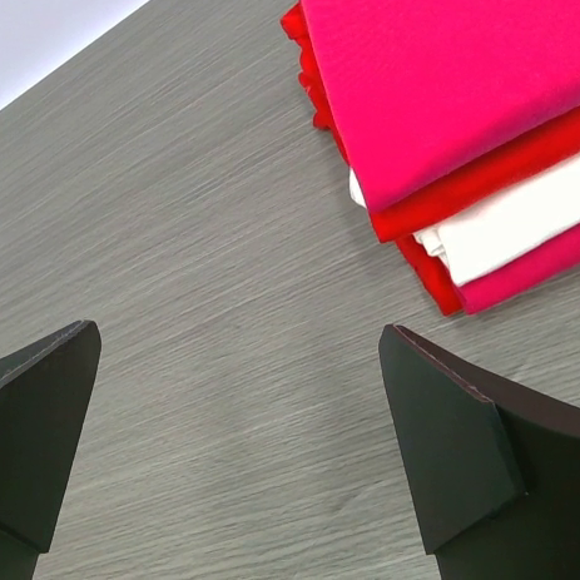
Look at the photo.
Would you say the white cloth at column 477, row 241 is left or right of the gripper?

Right.

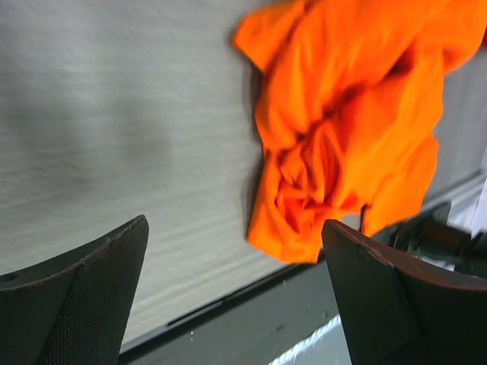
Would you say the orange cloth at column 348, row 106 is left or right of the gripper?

Right.

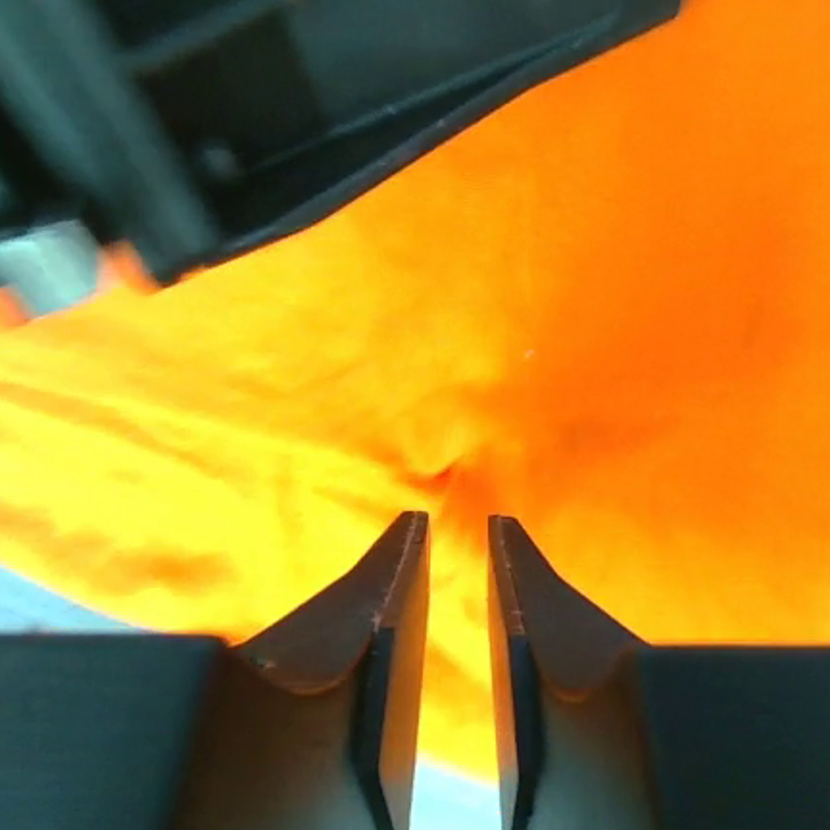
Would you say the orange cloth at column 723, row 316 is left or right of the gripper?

Right.

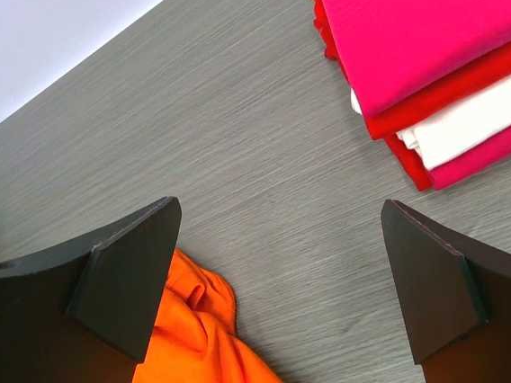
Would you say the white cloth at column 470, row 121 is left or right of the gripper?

Right.

